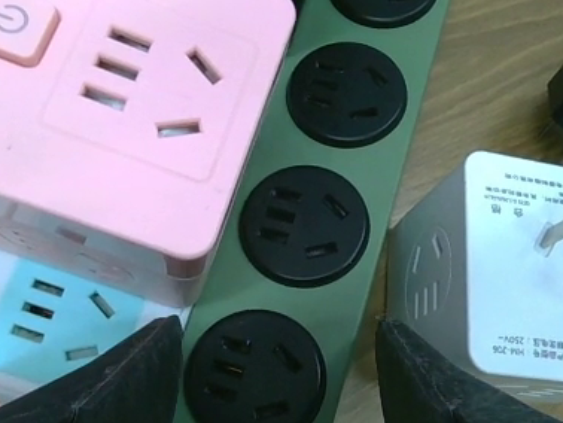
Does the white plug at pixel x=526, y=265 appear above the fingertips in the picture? Yes.
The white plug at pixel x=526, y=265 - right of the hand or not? Yes
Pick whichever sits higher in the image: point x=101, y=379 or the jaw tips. In the image, the jaw tips appear higher than point x=101, y=379.
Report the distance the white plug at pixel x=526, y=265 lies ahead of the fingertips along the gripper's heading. In the pointing direction, the distance still to close between the jaws and the white plug at pixel x=526, y=265 is 0.012 meters.
